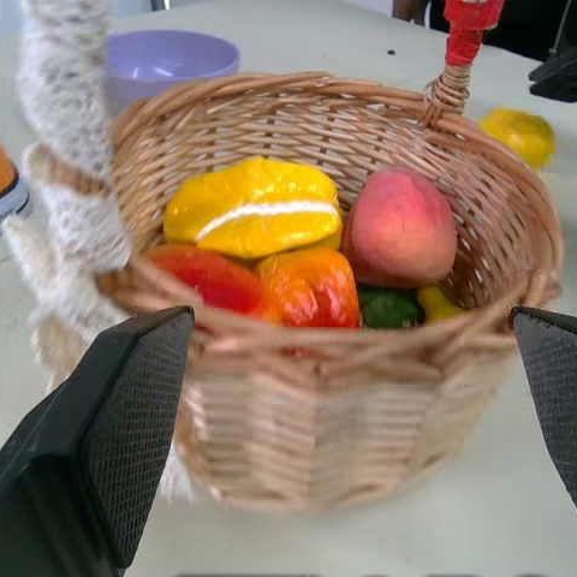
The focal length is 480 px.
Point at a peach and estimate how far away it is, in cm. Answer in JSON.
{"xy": [399, 239], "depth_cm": 23.0}
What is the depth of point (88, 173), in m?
0.113
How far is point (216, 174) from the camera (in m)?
0.250
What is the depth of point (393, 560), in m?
0.179
